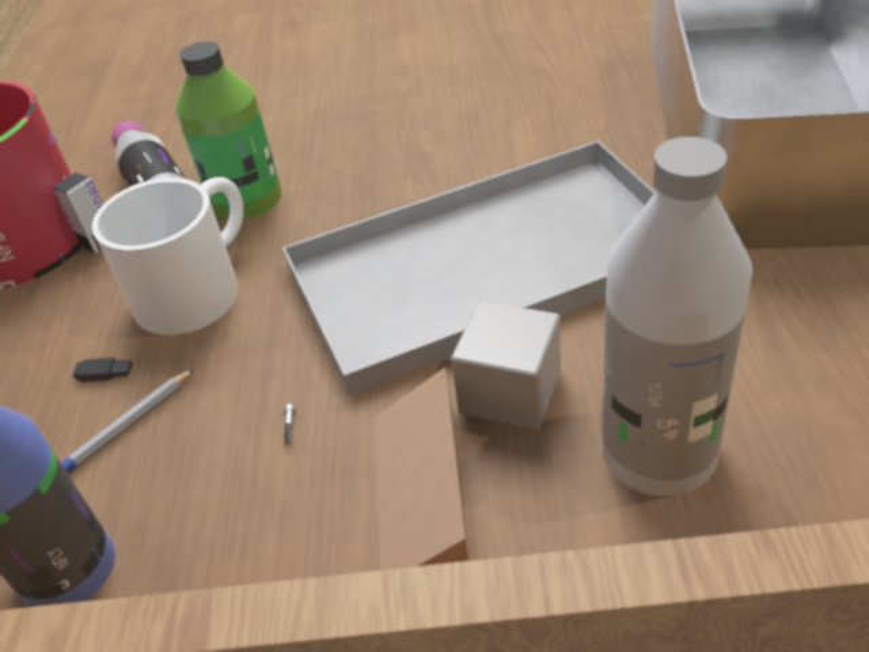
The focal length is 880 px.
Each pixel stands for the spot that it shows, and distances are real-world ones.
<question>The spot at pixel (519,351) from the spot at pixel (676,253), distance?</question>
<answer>14.7 centimeters</answer>
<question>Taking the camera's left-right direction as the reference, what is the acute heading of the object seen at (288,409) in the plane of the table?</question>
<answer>86°</answer>
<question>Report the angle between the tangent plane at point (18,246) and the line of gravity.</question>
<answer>0°</answer>
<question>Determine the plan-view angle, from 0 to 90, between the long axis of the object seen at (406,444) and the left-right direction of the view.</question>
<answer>86°</answer>
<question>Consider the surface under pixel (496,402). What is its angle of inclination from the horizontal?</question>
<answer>90°</answer>
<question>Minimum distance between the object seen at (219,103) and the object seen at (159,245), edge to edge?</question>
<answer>2.9 centimeters</answer>
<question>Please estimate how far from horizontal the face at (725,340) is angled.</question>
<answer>90°</answer>
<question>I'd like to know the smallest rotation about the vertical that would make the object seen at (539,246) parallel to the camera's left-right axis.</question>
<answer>23°</answer>
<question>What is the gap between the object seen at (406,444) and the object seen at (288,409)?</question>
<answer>5.1 centimeters</answer>
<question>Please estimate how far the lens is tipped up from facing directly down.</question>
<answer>46°</answer>
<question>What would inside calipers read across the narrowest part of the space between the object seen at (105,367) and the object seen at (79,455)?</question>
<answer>3.2 centimeters</answer>
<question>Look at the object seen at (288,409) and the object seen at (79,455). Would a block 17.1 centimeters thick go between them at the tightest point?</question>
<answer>no</answer>
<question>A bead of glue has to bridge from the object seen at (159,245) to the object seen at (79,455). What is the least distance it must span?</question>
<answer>4.4 centimeters</answer>
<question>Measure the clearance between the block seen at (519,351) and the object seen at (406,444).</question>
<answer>0.4 centimeters</answer>
